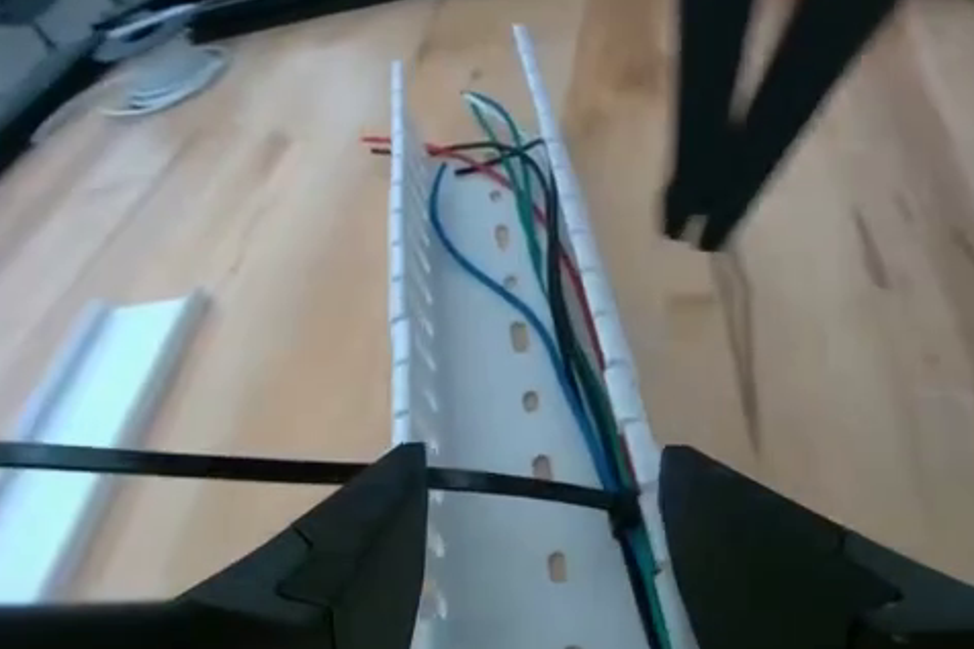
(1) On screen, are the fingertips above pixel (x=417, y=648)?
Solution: Yes.
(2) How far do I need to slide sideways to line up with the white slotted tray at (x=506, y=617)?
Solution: 0.7 centimetres to the left.
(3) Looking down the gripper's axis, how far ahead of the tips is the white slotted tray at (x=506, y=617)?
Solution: ~2.6 centimetres.
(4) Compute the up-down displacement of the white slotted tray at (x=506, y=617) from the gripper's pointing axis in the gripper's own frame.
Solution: 5.1 centimetres down.
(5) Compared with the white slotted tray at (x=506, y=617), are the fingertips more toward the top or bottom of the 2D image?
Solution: Top.
